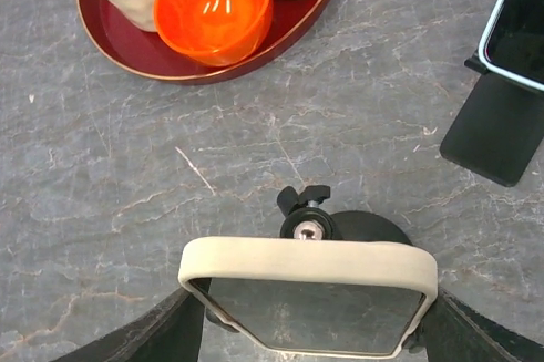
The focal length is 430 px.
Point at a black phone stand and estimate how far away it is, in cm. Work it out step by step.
Position in the image: (493, 138)
Endpoints: (462, 107), (539, 145)
Span in pixels = √((539 − 462)² + (145 − 107)²) = 86 px
Actual span ≈ 7.0 cm
Depth = focal length × actual span / span in pixels = 430 × 7.0 / 86 = 35.0 cm
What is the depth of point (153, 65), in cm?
44.3
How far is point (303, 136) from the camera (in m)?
0.402
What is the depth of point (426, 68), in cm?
39.2
